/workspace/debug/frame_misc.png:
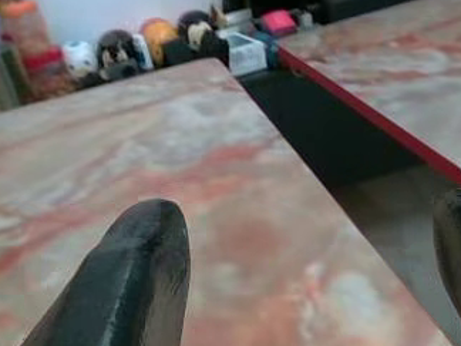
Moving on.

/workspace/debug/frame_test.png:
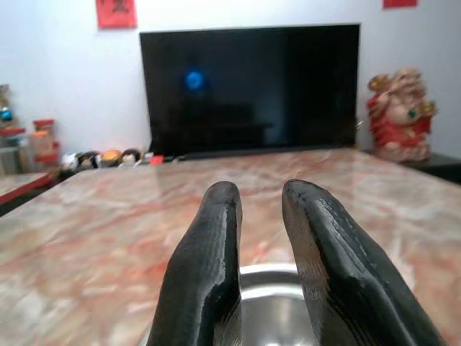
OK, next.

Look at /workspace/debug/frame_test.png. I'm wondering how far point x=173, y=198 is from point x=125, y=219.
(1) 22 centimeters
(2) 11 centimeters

2

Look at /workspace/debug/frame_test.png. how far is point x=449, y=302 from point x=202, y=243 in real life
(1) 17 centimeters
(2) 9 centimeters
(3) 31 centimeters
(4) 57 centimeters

3

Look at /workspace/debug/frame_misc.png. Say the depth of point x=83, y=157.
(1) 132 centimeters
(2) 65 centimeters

2

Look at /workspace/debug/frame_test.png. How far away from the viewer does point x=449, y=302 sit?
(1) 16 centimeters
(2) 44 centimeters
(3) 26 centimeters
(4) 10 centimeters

3

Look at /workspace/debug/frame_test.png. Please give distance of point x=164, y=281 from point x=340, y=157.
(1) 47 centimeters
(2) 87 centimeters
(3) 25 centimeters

2

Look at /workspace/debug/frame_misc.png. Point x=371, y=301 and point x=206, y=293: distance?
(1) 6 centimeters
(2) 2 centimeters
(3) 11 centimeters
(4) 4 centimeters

3

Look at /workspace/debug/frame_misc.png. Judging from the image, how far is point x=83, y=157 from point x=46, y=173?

4 centimeters

